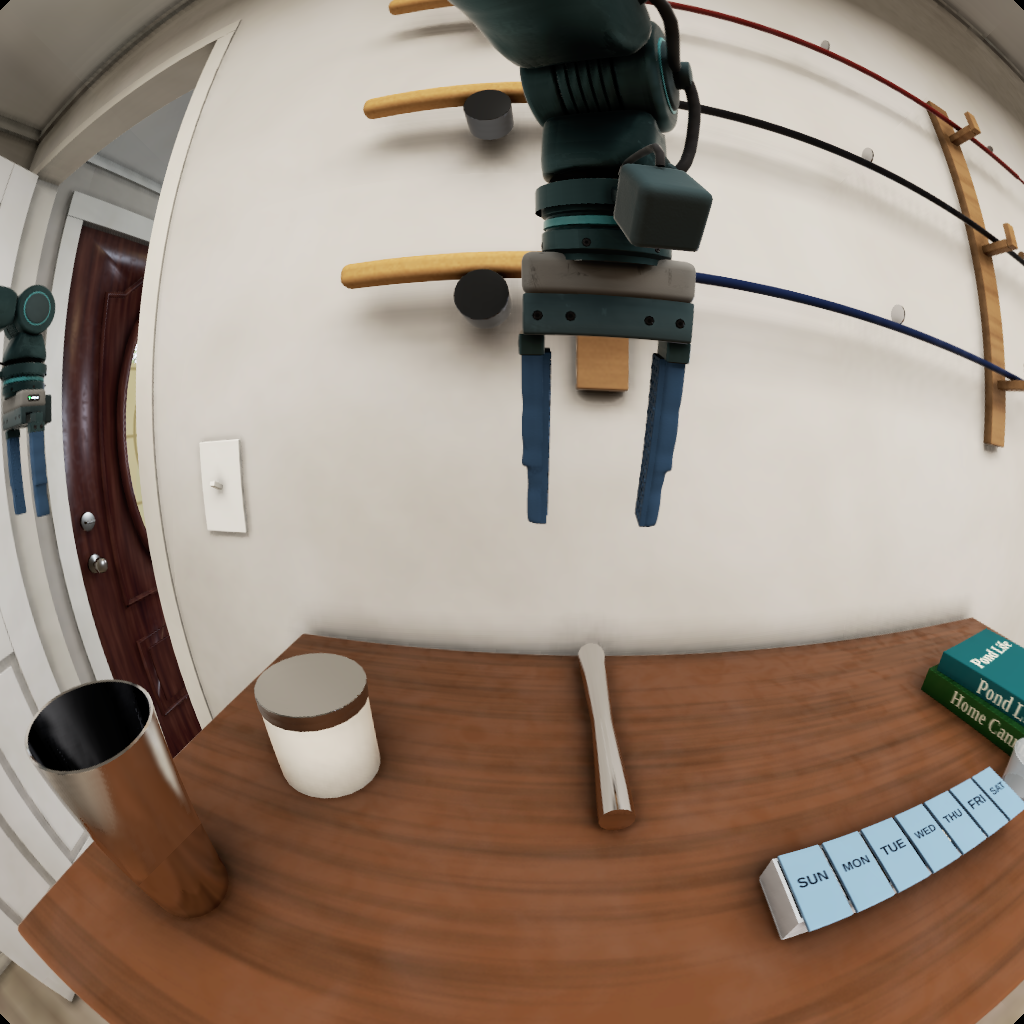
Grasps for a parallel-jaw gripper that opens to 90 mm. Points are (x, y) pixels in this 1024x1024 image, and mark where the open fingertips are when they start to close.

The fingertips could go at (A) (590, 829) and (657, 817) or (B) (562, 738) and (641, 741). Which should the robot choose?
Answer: B

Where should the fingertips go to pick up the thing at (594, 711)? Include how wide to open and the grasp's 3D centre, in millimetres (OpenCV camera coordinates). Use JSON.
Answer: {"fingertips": [[576, 727], [623, 726]], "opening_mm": 40, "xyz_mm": [73, 179, 324]}

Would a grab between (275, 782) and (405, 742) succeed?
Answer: No

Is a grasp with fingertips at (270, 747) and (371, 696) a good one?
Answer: Yes

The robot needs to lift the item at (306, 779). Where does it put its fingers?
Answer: [[259, 726], [376, 704]]

